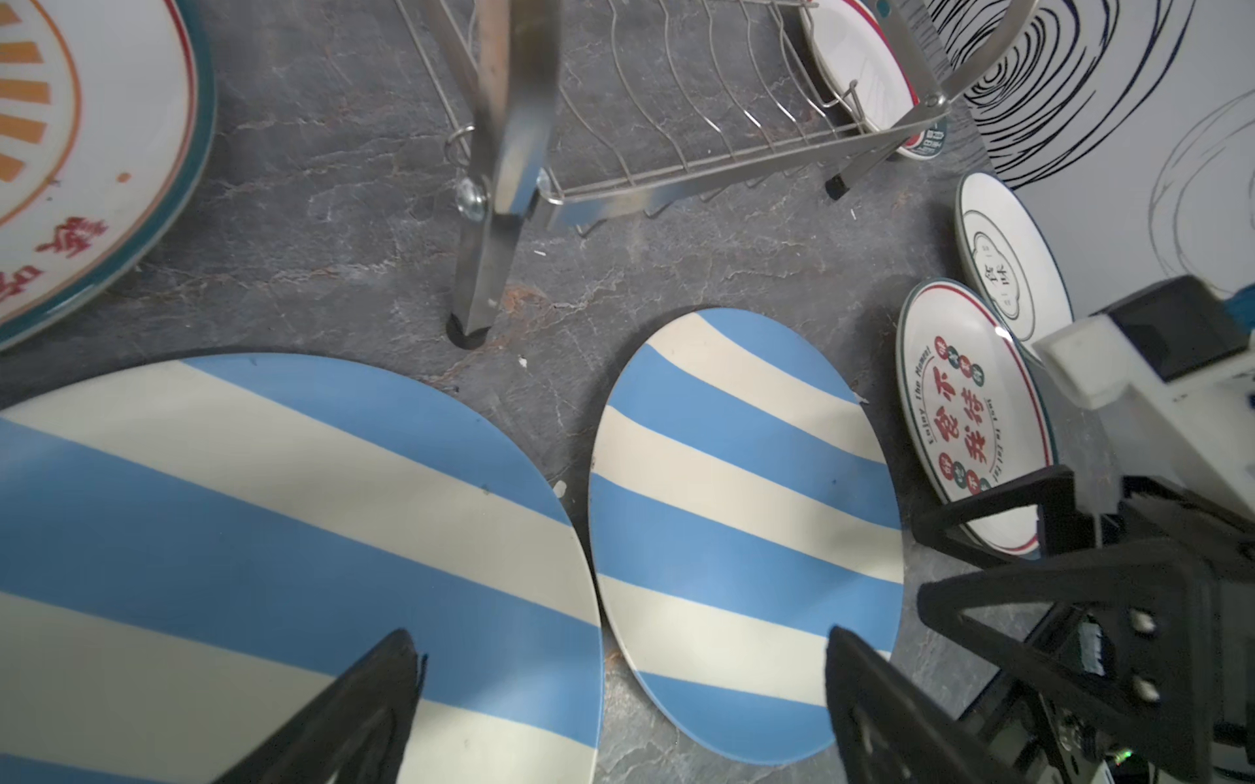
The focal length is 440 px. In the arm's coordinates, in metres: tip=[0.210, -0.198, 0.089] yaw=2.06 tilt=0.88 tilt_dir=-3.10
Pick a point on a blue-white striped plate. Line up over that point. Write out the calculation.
Blue-white striped plate: at (742, 502)
Where the gripper would land: (518, 608)
Gap right in the picture ≈ 0.116 m
Gap up in the picture ≈ 0.040 m
Picture right, in the arm's axes = (cos(yaw), sin(yaw)) = (cos(2.06), sin(2.06)) = (-0.470, 0.883)
Picture up, in the arm's axes = (-sin(yaw), cos(yaw)) = (-0.883, -0.470)
Move = gap right × picture right + gap up × picture up = 0.116 × (-0.470, 0.883) + 0.040 × (-0.883, -0.470) = (-0.090, 0.084) m
Goal = tip + move = (0.210, -0.198) + (-0.090, 0.084) = (0.120, -0.114) m
Length of the move = √((-0.090)² + 0.084²) = 0.123 m
Lined up before moving (within 0.02 m)? 0.123 ≥ 0.02, so no
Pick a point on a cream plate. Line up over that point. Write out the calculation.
Cream plate: at (974, 409)
Where the gripper would land: (518, 608)
Gap right in the picture ≈ 0.363 m
Gap up in the picture ≈ 0.115 m
Picture right, in the arm's axes = (cos(yaw), sin(yaw)) = (cos(2.06), sin(2.06)) = (-0.470, 0.883)
Picture up, in the arm's axes = (-sin(yaw), cos(yaw)) = (-0.883, -0.470)
Move = gap right × picture right + gap up × picture up = 0.363 × (-0.470, 0.883) + 0.115 × (-0.883, -0.470) = (-0.272, 0.266) m
Goal = tip + move = (0.210, -0.198) + (-0.272, 0.266) = (-0.062, 0.068) m
Length of the move = √((-0.272)² + 0.266²) = 0.380 m
Lined up before moving (within 0.02 m)? 0.380 ≥ 0.02, so no
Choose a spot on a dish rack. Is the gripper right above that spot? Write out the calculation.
Dish rack: at (734, 115)
Where the gripper would land: (518, 608)
Gap right in the picture ≈ 0.136 m
Gap up in the picture ≈ 0.290 m
Picture right, in the arm's axes = (cos(yaw), sin(yaw)) = (cos(2.06), sin(2.06)) = (-0.470, 0.883)
Picture up, in the arm's axes = (-sin(yaw), cos(yaw)) = (-0.883, -0.470)
Move = gap right × picture right + gap up × picture up = 0.136 × (-0.470, 0.883) + 0.290 × (-0.883, -0.470) = (-0.320, -0.016) m
Goal = tip + move = (0.210, -0.198) + (-0.320, -0.016) = (-0.110, -0.214) m
Length of the move = √((-0.320)² + (-0.016)²) = 0.320 m
Lined up (within 0.02 m)? 0.320 ≥ 0.02, so no
